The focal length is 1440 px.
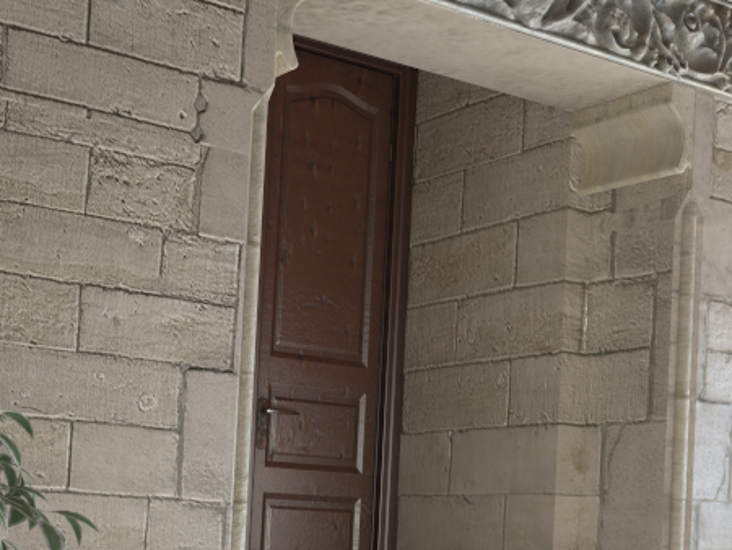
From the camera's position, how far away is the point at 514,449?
416 cm

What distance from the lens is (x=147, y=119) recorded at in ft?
9.81

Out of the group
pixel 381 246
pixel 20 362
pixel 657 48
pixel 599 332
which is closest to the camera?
pixel 20 362

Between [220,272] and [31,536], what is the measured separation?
2.20 feet

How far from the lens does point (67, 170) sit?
2881 mm

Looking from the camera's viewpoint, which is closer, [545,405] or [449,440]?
[545,405]

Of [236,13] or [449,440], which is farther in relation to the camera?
[449,440]

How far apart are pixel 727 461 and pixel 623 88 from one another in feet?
3.41

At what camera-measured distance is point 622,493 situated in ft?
12.7

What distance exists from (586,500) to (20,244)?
73.8 inches

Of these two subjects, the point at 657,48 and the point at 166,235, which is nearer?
the point at 166,235

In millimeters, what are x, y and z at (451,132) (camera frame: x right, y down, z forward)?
(272, -444, 4659)

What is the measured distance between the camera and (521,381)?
4183mm

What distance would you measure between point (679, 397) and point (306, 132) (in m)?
1.53

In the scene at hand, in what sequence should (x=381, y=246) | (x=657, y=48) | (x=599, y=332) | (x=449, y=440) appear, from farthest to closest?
(x=381, y=246) > (x=449, y=440) > (x=599, y=332) > (x=657, y=48)

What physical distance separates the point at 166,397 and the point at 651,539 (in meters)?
1.50

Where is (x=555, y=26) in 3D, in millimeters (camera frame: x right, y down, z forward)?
(464, -599, 3614)

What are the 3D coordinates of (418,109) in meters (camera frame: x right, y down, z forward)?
(0.18, -0.53, 4.83)

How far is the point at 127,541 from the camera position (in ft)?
9.34

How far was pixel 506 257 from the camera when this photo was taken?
4.32m

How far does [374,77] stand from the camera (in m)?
4.80

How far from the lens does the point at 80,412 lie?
2.83m

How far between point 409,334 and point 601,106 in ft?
3.40
